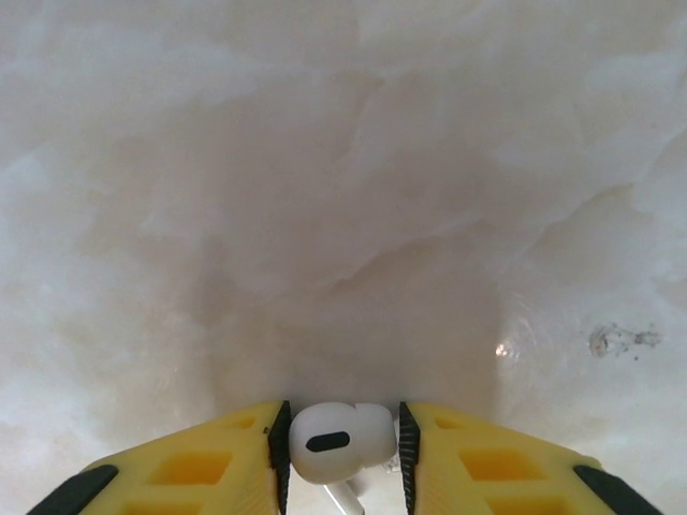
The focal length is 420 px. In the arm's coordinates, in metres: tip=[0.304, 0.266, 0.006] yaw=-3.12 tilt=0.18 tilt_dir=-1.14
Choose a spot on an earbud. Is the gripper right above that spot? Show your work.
Earbud: pixel (337, 439)
Where the gripper would land: (346, 421)
Offset right in the picture ≈ -0.002 m
Offset up in the picture ≈ 0.003 m
Picture right, in the arm's axes = (cos(yaw), sin(yaw)) = (cos(-3.12), sin(-3.12)) = (-1.000, -0.022)
Picture up, in the arm's axes = (-sin(yaw), cos(yaw)) = (0.022, -1.000)
Move = offset right × picture right + offset up × picture up = -0.002 × (-1.000, -0.022) + 0.003 × (0.022, -1.000) = (0.002, -0.003) m
Target = tip + move = (0.304, 0.266) + (0.002, -0.003) = (0.306, 0.263) m
Length of the move = √(0.002² + (-0.003)²) = 0.004 m
Lined up (within 0.02 m)? 0.004 < 0.02, so yes
